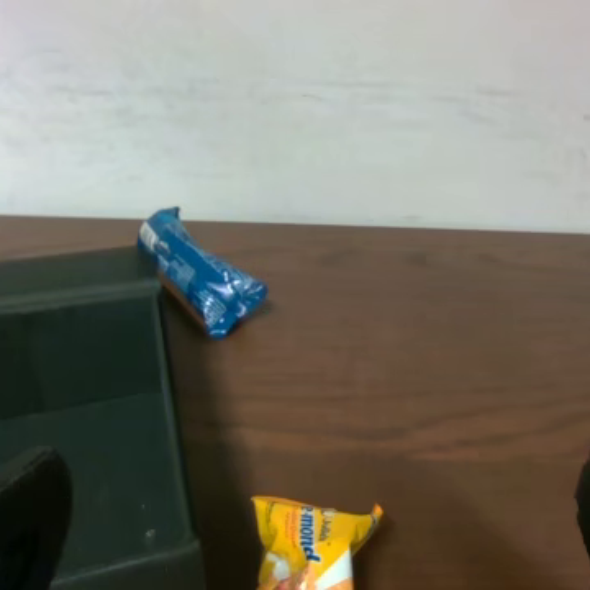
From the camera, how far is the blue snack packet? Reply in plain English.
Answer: Looking through the camera, the blue snack packet is about 0.422 metres away.
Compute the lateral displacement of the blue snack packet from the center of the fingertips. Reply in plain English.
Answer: For the fingers to line up with the blue snack packet, the hand should shift 0.078 metres to the left.
